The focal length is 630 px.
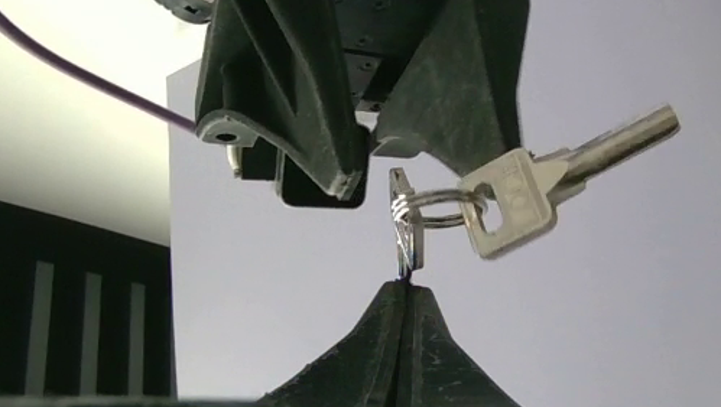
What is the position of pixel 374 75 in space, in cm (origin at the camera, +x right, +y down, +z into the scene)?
(0.6, -4.9, 24.5)

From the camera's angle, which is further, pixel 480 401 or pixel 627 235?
pixel 627 235

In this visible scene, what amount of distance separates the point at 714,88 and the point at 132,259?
6.374 ft

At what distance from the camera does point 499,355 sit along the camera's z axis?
80.3 cm

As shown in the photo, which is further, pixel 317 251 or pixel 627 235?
pixel 317 251

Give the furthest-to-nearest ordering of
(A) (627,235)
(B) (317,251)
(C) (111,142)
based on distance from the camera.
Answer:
(C) (111,142) → (B) (317,251) → (A) (627,235)

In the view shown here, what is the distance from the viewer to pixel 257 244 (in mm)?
1092

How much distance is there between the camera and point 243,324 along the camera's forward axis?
1.074 meters

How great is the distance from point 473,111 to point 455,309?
70.3 cm

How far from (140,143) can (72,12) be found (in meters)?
0.507

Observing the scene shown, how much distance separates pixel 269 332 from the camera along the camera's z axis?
1036 mm

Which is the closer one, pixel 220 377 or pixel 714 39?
pixel 714 39

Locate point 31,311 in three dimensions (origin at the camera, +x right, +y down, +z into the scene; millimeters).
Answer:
(-963, 321, 1952)

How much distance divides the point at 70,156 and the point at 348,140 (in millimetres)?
1800

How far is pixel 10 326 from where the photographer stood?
74.99 inches

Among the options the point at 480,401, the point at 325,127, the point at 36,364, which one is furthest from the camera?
the point at 36,364

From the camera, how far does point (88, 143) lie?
5.653 feet

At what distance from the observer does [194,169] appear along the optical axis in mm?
1230

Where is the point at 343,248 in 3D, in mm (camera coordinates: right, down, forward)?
(-24, 72, 981)

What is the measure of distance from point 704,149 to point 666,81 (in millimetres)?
101

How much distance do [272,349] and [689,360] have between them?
63.2 centimetres

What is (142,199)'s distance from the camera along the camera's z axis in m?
1.997

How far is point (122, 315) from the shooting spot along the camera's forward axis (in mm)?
2127
